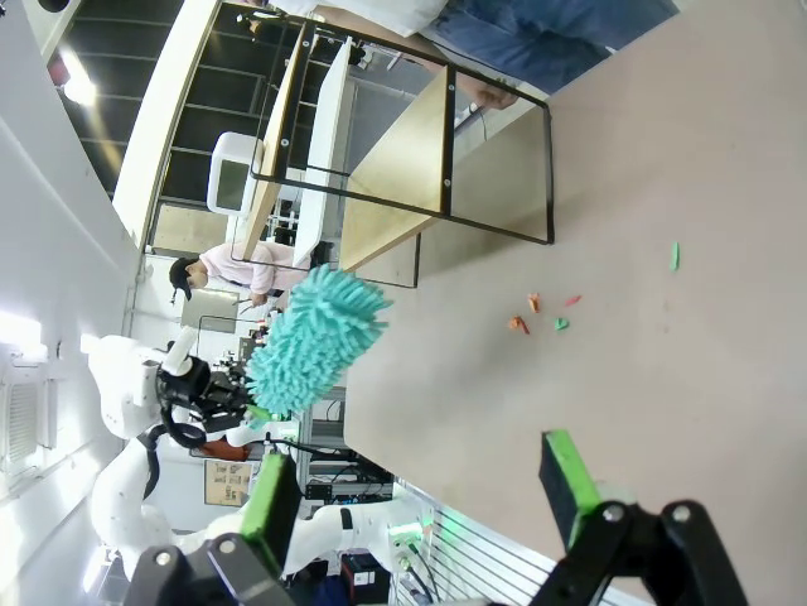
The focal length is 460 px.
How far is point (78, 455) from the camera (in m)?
3.369
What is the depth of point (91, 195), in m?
3.187
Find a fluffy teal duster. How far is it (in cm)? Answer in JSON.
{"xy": [329, 327], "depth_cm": 47.5}
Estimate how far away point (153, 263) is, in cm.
532.8
